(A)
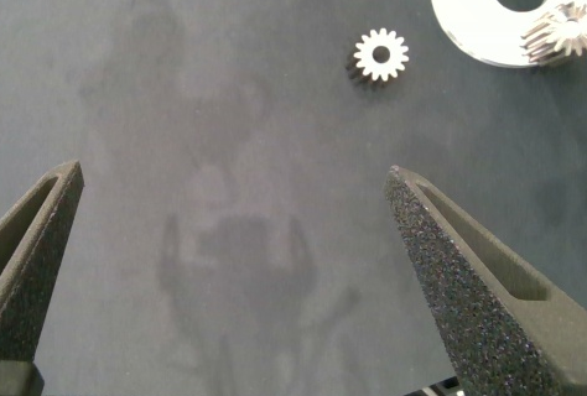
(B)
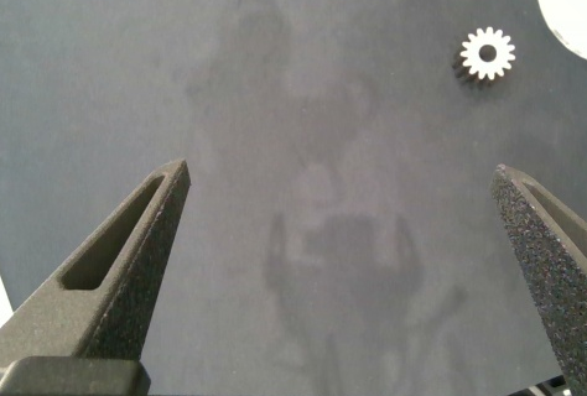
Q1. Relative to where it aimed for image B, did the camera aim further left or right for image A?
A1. right

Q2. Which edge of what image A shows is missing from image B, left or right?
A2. right

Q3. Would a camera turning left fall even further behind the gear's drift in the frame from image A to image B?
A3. yes

